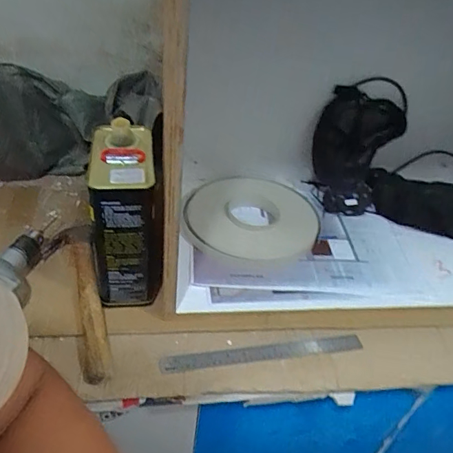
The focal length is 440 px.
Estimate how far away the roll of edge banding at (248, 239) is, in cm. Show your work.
Edges: (181, 211), (319, 228)
Physical span ≈ 27.9 cm
Apparent span = √((319 - 181)² + (228 - 211)²) = 139 px
Depth = focal length · physical span / apparent span = 440 · 27.9 / 139 = 88.3 cm
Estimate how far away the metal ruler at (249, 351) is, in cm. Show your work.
Edges: (158, 365), (359, 341)
Physical span ≈ 32.4 cm
Apparent span = √((359 - 158)² + (365 - 341)²) = 202 px
Depth = focal length · physical span / apparent span = 440 · 32.4 / 202 = 70.6 cm
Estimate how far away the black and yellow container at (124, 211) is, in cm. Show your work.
Edges: (123, 117), (123, 306)
Physical span ≈ 30.5 cm
Apparent span = 306 - 117 = 189 px
Depth = focal length · physical span / apparent span = 440 · 30.5 / 189 = 71.0 cm
